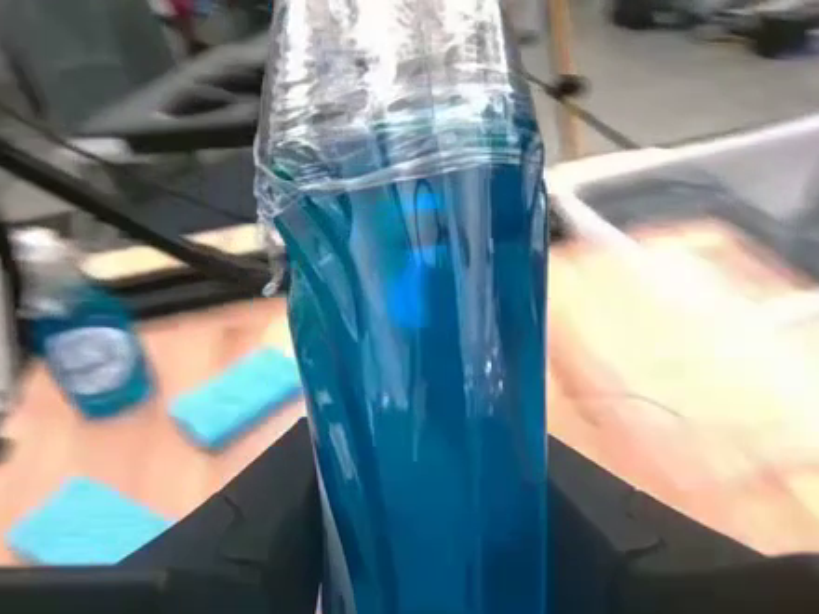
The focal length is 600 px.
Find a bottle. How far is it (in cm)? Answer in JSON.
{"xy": [86, 343], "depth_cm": 47.9}
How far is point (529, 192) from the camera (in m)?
0.071
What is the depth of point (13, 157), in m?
0.524
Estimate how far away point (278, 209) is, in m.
0.074
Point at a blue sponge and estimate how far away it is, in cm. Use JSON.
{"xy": [231, 400], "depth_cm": 48.7}
